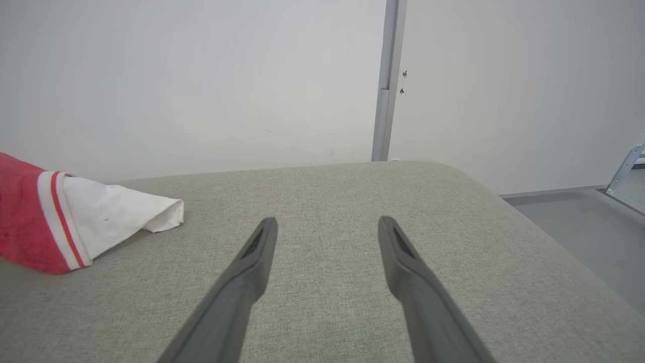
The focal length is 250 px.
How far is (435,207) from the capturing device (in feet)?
1.052

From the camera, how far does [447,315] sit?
6.2 centimetres

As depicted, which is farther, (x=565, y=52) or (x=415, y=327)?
(x=565, y=52)

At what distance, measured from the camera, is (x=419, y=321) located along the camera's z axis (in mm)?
65

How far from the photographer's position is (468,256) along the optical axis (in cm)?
24.4

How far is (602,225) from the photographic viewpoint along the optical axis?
76.2 cm

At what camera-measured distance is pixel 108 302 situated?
193 mm

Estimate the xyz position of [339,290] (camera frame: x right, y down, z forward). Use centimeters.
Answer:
(1.5, 9.1, 20.8)

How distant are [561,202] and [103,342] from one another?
1.232m

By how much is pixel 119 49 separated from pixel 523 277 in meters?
0.666

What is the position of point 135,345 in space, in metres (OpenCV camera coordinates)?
(-0.129, 0.114, 0.168)

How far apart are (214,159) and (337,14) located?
0.389 meters

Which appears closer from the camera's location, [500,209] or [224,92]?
[500,209]

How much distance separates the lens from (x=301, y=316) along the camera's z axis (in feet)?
0.617

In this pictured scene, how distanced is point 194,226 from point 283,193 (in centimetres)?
11.4

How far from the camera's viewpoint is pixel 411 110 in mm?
625

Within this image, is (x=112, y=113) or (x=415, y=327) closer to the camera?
(x=415, y=327)
